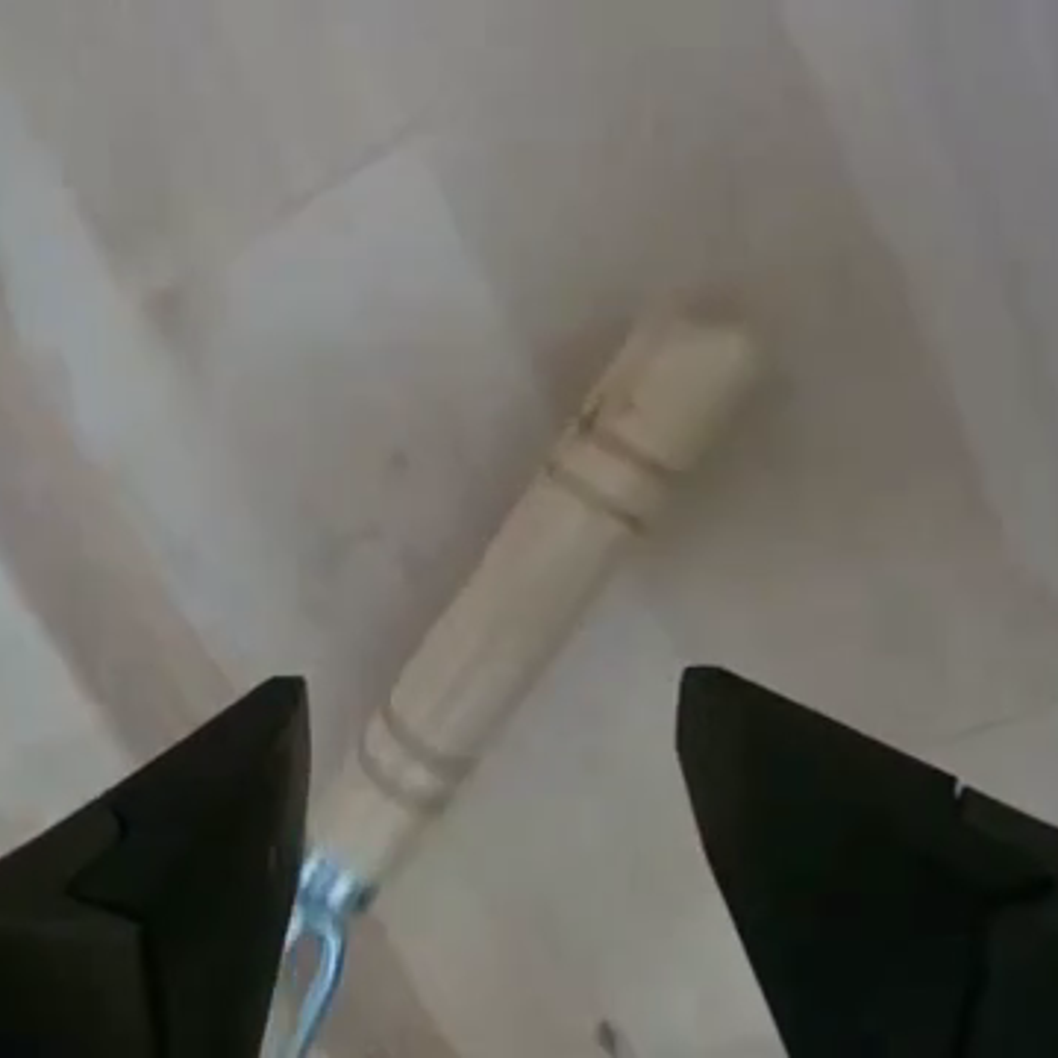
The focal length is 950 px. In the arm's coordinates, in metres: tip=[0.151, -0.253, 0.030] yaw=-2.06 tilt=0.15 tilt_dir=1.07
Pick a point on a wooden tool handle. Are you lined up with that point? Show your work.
Wooden tool handle: pixel (545, 577)
Where the gripper would land: (499, 605)
Gap right in the picture ~ 0.007 m
Gap up in the picture ~ 0.005 m
Picture right, in the arm's axes = (cos(yaw), sin(yaw)) = (cos(-2.06), sin(-2.06)) = (-0.470, -0.883)
Picture up, in the arm's axes = (-sin(yaw), cos(yaw)) = (0.883, -0.470)
Move = gap right * picture right + gap up * picture up = 0.007 * (-0.470, -0.883) + 0.005 * (0.883, -0.470) = (0.001, -0.009) m
New position = tip + move = (0.151, -0.253) + (0.001, -0.009) = (0.152, -0.262) m
Distance to move = sqrt(0.001**2 + (-0.009)**2) = 0.009 m
Lined up (within 0.02 m)? 0.009 < 0.02, so yes
